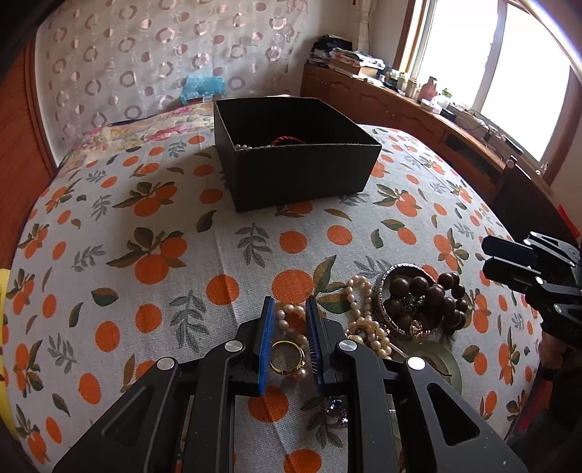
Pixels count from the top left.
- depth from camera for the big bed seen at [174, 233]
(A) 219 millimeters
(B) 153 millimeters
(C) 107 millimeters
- (B)
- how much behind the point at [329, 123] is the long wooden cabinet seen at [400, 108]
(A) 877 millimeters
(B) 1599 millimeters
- (A)
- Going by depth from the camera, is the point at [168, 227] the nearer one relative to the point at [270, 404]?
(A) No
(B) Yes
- (A)
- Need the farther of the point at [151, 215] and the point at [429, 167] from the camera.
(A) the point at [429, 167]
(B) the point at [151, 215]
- (A)
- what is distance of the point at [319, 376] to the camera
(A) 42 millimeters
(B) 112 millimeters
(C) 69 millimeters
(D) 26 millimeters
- (C)
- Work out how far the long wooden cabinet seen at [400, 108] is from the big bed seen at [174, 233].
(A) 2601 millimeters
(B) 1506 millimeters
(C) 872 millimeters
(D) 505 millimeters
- (B)
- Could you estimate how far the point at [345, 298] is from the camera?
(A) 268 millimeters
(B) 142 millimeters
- (B)
